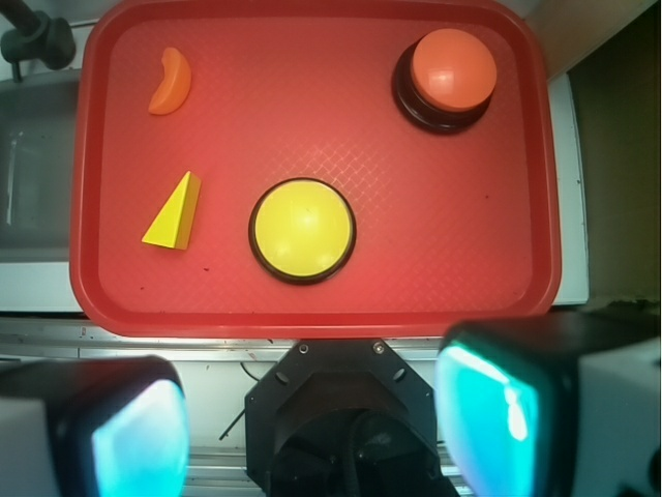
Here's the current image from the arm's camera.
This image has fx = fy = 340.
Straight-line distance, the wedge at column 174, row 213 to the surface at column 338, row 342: 16.4 cm.
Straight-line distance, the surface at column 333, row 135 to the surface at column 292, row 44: 9.3 cm.
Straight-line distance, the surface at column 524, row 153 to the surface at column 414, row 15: 16.4 cm.
